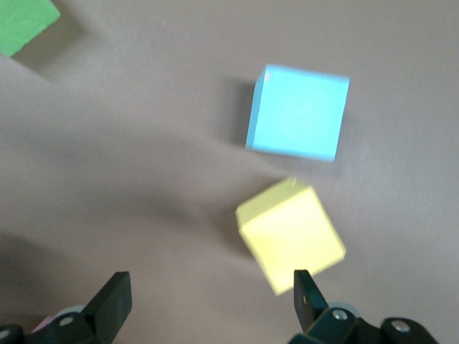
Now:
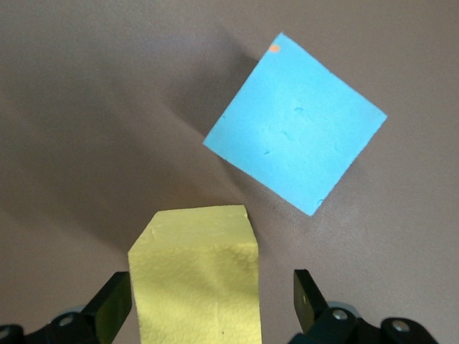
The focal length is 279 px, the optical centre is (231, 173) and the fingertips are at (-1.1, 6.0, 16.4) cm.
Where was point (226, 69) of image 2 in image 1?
[237, 100]
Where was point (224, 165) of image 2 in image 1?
[264, 158]
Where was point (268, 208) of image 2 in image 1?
[307, 172]
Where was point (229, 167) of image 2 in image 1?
[268, 157]
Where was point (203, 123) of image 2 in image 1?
[239, 137]
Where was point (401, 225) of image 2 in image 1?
[402, 142]
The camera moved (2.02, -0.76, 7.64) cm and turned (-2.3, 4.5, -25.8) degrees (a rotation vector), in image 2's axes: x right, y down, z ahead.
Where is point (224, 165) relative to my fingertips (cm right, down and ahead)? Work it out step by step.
Same point in image 1: (264, 158)
Lens distortion: small
With the camera's turn undone = (264, 158) rotated by (2.3, -4.5, 25.8) degrees = (248, 158)
Disparity in x = 248 - 224 = 24 px
Pixels from centre = 248 - 231 = 17 px
Depth = (focal length * move right - pixels from centre * move ahead) / disparity = (279 * 2.02 - 17 * 7.64) / 24 = (563.58 - 129.88) / 24 = 433.7 / 24 = 18.1 cm
Right of the camera = (x - centre x) * depth / focal length = (224 - 231) * 18.1 / 279 = -0.5 cm
Down from the camera = (y - centre y) * depth / focal length = (165 - 173) * 18.1 / 279 = -0.5 cm
Offset = (right, down, depth) - fingertips = (-0.5, -0.5, 18.1) - (-1.1, 6.0, 16.4) = (0.6, -6.5, 1.7) cm
Between the fingers? no
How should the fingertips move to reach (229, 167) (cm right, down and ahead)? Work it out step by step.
Same point in image 1: (268, 157)
Lens distortion: small
With the camera's turn undone = (268, 157) rotated by (2.3, -4.5, 25.8) degrees = (252, 159)
Disparity in x = 252 - 229 = 23 px
Pixels from centre = 252 - 231 = 21 px
Depth = (focal length * move right - pixels from centre * move ahead) / disparity = (279 * 2.02 - 21 * 7.64) / 23 = (563.58 - 160.44) / 23 = 403.14 / 23 = 17.5 cm
Right of the camera = (x - centre x) * depth / focal length = (229 - 231) * 17.5 / 279 = -0.1 cm
Down from the camera = (y - centre y) * depth / focal length = (167 - 173) * 17.5 / 279 = -0.4 cm
Offset = (right, down, depth) - fingertips = (-0.1, -0.4, 17.5) - (-1.1, 6.0, 16.4) = (1.0, -6.4, 1.1) cm
Between the fingers? no
